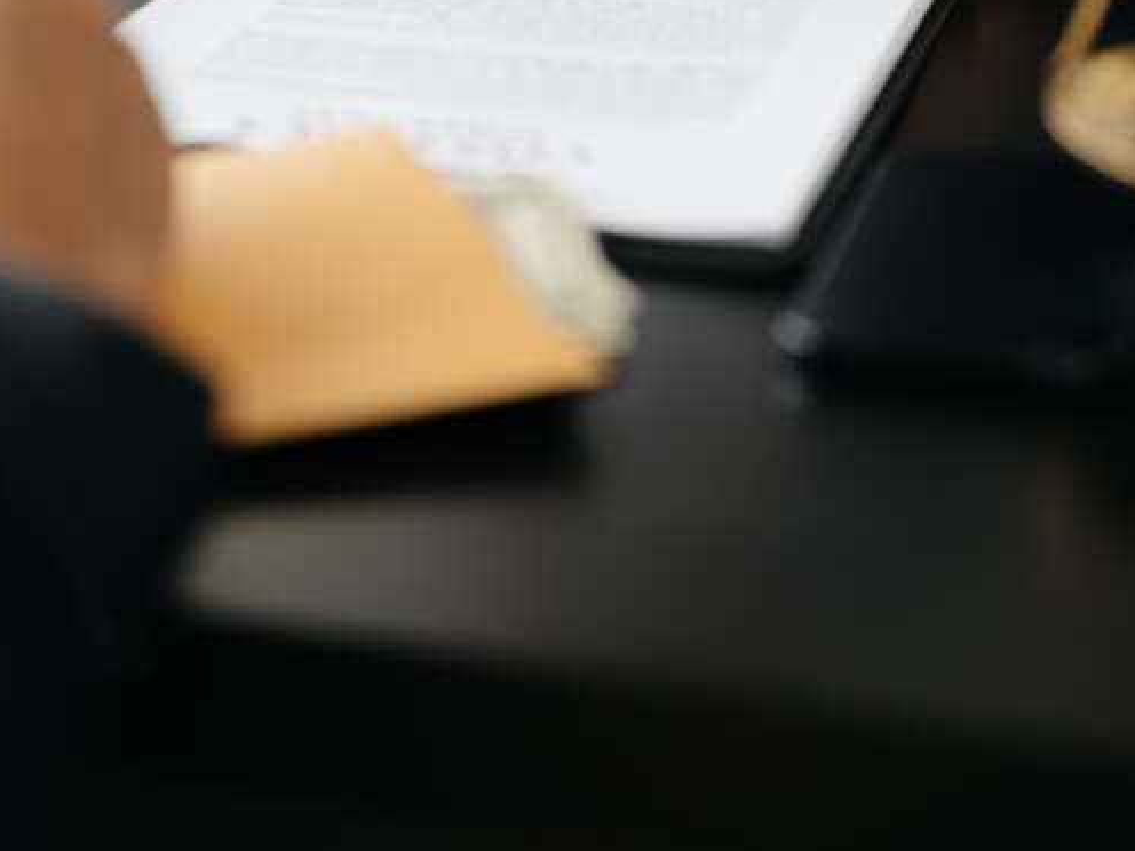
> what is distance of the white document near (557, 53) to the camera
It's 88.0 cm away.
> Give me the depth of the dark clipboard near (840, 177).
I'd estimate 80.3 cm.
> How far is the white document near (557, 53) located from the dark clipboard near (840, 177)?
They're about 10.6 cm apart.
